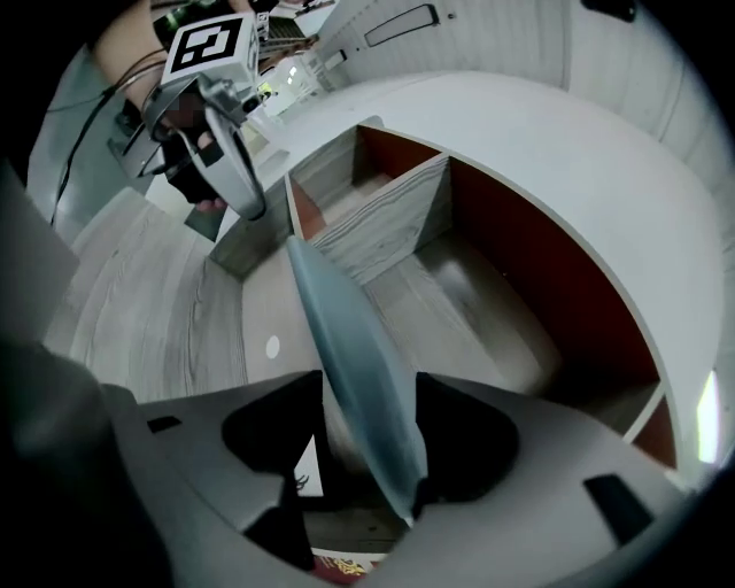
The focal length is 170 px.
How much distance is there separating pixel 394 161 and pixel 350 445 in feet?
1.670

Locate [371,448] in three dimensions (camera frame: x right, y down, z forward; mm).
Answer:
(2, 80, 71)

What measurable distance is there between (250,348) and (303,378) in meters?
0.398

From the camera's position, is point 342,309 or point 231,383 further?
point 231,383

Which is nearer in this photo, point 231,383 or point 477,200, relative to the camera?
point 477,200

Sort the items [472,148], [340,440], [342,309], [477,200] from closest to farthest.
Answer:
[342,309] < [477,200] < [340,440] < [472,148]

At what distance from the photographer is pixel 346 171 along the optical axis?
1.323ft

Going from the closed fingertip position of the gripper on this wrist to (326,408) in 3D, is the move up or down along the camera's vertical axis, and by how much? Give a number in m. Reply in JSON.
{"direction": "down", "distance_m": 0.133}

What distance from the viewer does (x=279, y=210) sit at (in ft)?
1.346

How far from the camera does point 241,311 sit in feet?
1.418

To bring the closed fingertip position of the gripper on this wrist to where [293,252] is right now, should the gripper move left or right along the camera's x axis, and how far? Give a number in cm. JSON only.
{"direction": "left", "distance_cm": 5.6}

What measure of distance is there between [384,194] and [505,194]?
0.127m

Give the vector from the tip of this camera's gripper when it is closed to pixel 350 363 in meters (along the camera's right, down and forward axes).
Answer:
(-0.005, -0.005, 0.004)

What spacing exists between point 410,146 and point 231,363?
1.817 feet

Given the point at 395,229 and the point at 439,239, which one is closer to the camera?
the point at 395,229

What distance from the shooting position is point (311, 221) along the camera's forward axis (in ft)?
0.931

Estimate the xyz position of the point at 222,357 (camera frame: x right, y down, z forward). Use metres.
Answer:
(-0.328, 0.148, 0.308)

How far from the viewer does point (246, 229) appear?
401mm

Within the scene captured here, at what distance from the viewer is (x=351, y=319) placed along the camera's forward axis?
0.453 ft

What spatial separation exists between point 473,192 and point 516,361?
0.214 metres

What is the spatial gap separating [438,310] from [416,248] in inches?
4.32

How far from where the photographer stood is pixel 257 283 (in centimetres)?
44.6

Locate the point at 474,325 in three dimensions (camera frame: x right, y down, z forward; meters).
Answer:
(0.143, 0.045, 0.209)

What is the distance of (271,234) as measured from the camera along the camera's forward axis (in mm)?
451

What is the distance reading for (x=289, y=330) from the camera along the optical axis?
1.092 ft

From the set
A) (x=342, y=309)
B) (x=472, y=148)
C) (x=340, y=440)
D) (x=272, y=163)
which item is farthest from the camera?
(x=272, y=163)

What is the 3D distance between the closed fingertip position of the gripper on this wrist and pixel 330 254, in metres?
0.152
